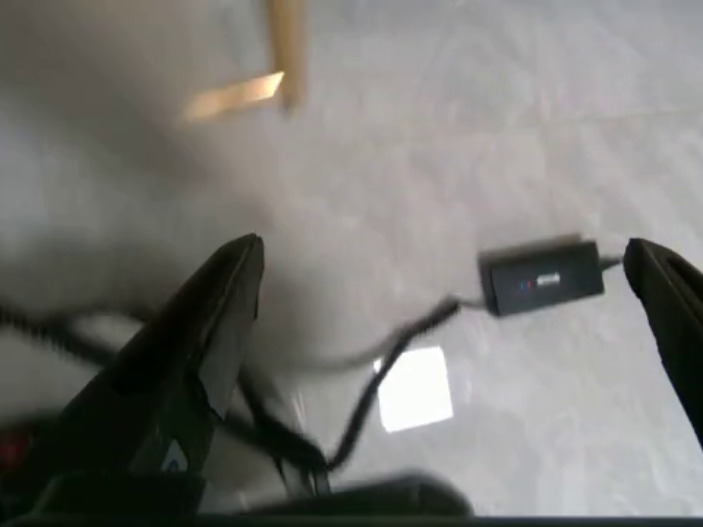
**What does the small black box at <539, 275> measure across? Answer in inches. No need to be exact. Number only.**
4

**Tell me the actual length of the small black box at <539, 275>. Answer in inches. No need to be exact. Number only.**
8

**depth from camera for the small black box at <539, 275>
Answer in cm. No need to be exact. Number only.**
82

